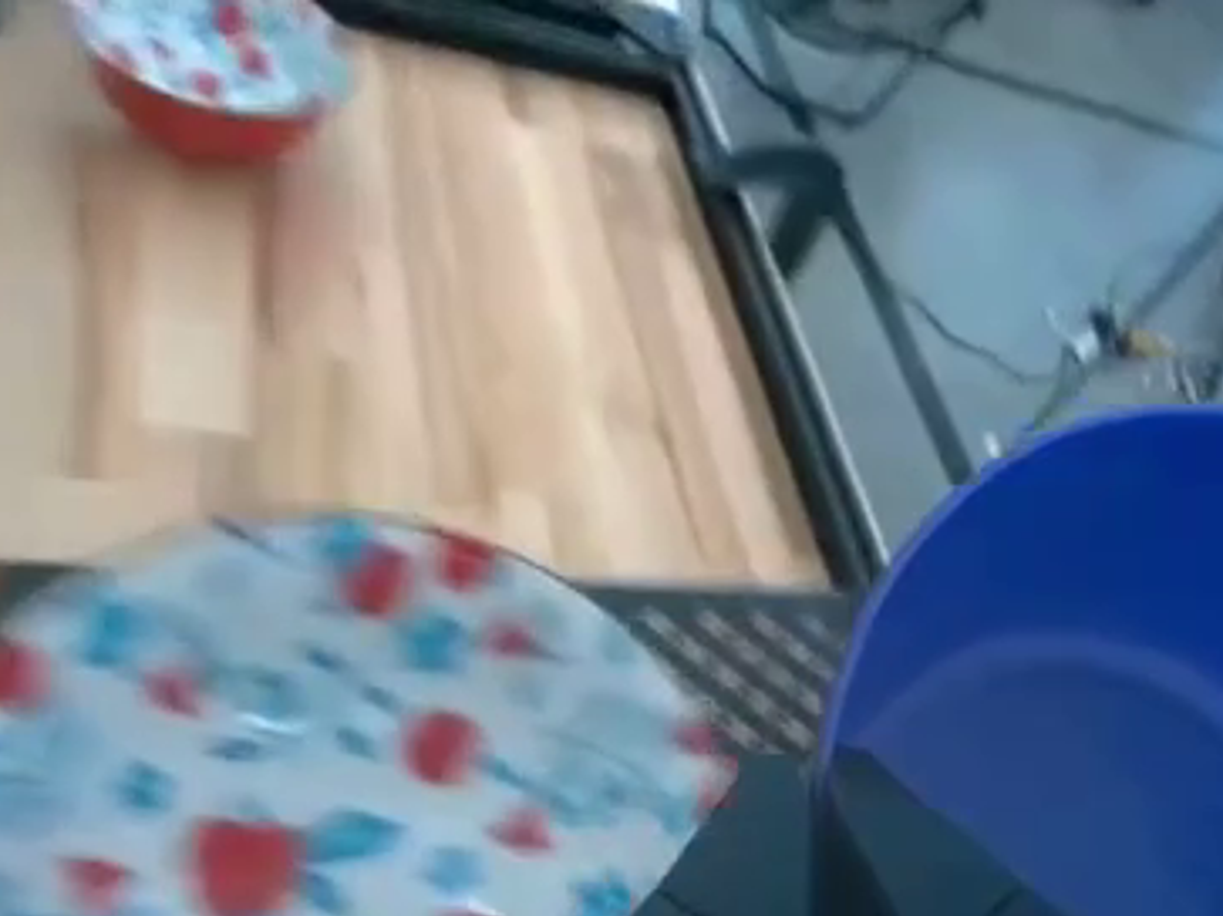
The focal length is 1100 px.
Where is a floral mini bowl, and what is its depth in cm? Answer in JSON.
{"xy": [220, 72], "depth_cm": 51.1}
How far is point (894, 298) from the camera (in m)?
2.360
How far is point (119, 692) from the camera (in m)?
0.172
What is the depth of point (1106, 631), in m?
0.154
